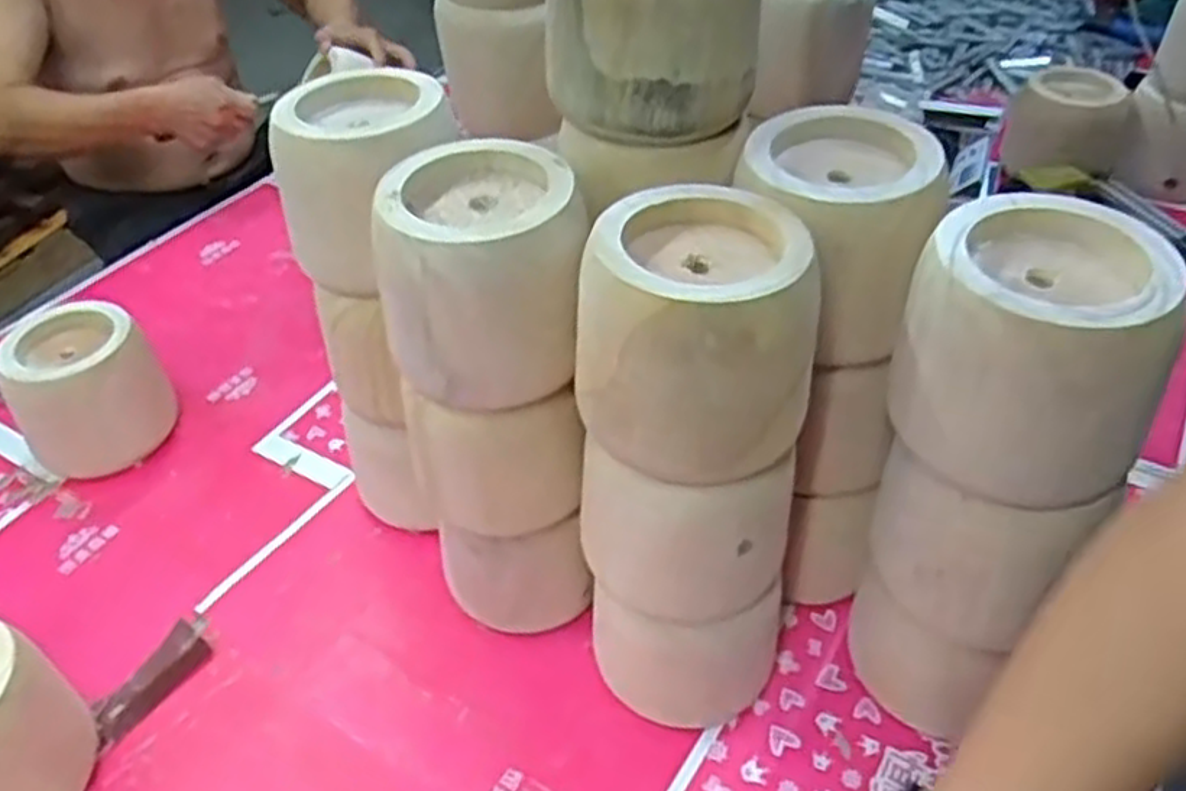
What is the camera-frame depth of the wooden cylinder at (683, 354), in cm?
54.7
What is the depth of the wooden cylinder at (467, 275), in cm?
60.1
